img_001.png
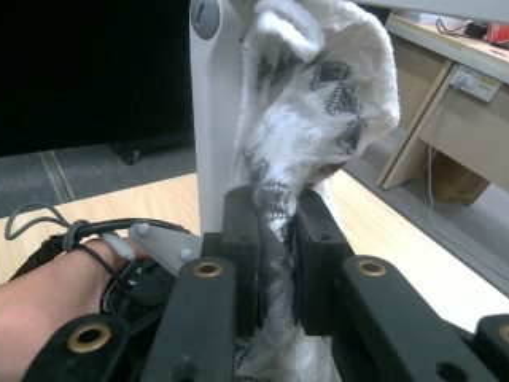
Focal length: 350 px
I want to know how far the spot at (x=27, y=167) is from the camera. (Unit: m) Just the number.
1.36

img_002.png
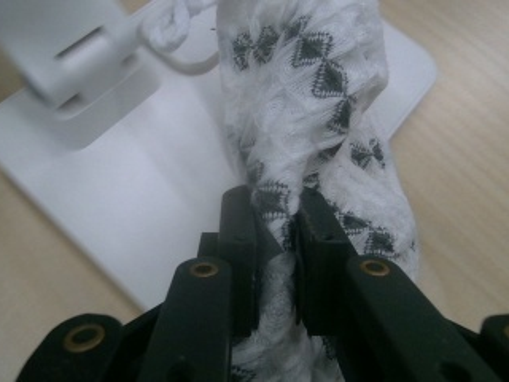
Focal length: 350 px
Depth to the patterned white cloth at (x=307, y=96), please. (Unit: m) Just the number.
0.08

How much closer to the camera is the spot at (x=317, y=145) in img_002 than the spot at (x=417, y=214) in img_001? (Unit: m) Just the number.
1.70

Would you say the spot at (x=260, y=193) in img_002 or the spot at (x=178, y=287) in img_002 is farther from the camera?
spot at (x=260, y=193) in img_002

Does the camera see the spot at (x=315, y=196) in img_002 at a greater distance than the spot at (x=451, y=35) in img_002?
nope

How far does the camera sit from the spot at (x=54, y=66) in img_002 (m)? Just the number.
0.10

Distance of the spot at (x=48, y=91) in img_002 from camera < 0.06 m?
nope

